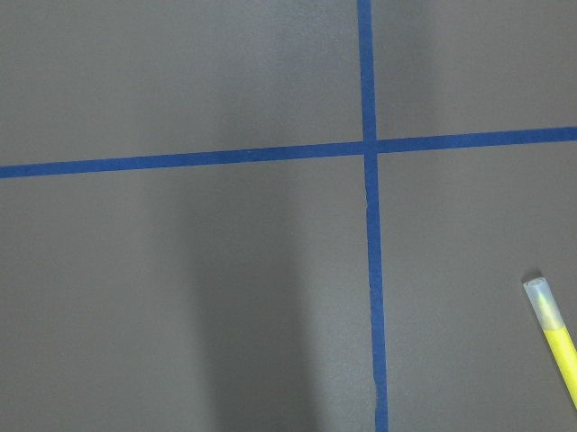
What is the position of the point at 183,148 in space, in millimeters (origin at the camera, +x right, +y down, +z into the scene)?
(-84, -53, 333)

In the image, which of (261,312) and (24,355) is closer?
(261,312)

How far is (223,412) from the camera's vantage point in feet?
1.126

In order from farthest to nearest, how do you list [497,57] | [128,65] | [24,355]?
1. [24,355]
2. [128,65]
3. [497,57]

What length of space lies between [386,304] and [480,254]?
80 mm

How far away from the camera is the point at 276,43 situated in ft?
1.047

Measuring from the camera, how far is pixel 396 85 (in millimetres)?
311

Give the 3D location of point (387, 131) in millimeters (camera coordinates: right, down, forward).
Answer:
(74, -63, 314)

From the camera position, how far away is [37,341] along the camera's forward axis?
14.08 inches

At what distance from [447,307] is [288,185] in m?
0.154

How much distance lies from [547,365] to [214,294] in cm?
26.2

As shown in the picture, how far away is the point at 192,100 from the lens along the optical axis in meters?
0.329

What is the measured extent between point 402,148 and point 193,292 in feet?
0.660

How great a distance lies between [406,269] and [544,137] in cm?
13.9

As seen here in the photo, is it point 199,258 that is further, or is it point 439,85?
point 199,258

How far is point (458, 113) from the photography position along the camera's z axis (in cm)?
30.7

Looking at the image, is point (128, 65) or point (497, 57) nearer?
point (497, 57)

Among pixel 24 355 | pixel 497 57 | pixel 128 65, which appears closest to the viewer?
pixel 497 57

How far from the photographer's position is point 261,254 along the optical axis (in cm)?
33.1

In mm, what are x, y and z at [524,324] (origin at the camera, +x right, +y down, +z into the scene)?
(177, 83, 312)

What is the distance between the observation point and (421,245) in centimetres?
31.7

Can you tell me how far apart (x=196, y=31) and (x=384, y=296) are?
0.253 meters

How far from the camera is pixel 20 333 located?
0.359 meters
